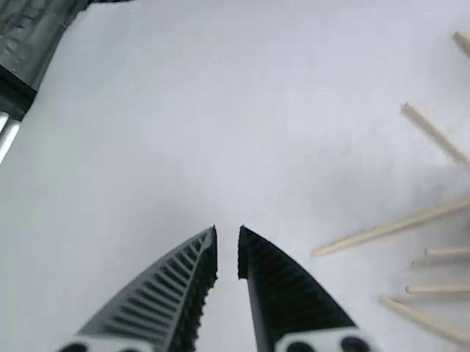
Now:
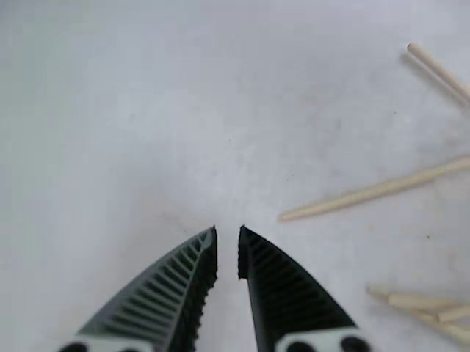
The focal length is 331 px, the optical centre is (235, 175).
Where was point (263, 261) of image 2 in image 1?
on the gripper
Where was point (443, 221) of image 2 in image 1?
[437, 252]
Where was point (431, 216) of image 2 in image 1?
[427, 248]
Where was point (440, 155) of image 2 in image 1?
[433, 199]
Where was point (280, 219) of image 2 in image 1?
[312, 253]
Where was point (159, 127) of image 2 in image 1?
[207, 180]
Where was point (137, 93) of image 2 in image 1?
[187, 151]
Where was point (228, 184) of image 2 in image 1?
[267, 226]
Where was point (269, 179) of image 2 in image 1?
[300, 221]
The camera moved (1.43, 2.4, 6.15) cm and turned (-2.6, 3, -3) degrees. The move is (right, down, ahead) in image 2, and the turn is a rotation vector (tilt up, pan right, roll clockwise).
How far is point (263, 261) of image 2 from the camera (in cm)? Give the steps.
In image 1: it moves with the camera, so can't triangulate
Estimated depth ≈ 11.2 cm
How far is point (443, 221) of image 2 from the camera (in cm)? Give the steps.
In image 1: (437, 252)
Lens distortion: small
Corrected for the turn = (437, 252) rotated by (2.6, -3, 3) degrees = (408, 244)
Parallax in x = 408 - 443 = -35 px
Pixels from centre = 408 - 235 = 173 px
Depth = (focal length * move right - pixels from centre * move ahead) / parallax = (331 * 1.43 - 173 * 6.15) / (-35) = (473.33 - 1063.95) / (-35) = -590.62 / (-35) = 16.9 cm
